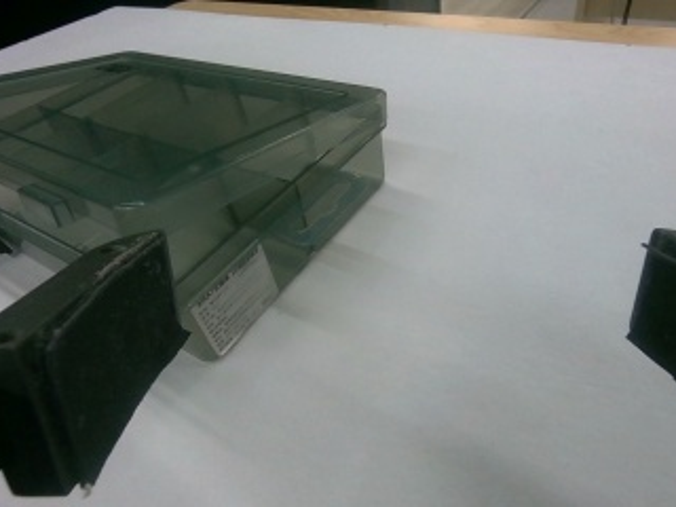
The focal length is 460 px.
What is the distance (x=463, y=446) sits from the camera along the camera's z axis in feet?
0.447

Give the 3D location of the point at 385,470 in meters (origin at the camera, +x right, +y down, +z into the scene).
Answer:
(0.014, 0.064, 0.136)

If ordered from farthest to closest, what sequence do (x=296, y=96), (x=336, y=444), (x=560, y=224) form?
1. (x=296, y=96)
2. (x=560, y=224)
3. (x=336, y=444)

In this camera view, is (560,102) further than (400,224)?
Yes

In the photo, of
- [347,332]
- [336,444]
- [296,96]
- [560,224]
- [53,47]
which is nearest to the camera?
[336,444]

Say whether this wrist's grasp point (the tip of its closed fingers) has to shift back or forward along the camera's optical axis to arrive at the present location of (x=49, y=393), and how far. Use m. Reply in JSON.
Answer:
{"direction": "back", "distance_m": 0.052}

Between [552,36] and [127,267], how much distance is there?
43.9cm

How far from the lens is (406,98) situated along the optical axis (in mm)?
309

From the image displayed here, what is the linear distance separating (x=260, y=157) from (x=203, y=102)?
0.335 feet

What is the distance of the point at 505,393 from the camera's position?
14.6 centimetres

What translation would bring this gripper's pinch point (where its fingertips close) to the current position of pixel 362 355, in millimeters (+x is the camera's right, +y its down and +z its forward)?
(-8, 31, 55)

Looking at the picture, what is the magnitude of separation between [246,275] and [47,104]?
191 millimetres

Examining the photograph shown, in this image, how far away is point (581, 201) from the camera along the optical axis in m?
0.206

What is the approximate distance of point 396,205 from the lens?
0.741 ft

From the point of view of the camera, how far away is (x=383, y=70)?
0.345 meters

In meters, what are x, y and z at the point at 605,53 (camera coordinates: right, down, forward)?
(0.191, -0.143, 0.313)

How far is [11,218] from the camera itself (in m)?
0.193

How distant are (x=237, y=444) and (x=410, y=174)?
0.513ft

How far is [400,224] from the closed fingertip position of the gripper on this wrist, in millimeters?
106

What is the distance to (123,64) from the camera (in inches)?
11.84

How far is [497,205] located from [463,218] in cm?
1.8

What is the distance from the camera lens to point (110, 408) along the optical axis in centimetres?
7.0

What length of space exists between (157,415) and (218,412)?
22 mm

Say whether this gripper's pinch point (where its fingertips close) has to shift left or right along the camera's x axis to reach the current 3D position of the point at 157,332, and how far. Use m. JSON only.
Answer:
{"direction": "left", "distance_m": 0.048}

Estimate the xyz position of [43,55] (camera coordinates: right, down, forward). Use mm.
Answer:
(-302, -203, 492)

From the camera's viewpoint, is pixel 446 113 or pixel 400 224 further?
pixel 446 113

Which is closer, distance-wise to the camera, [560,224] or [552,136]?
[560,224]
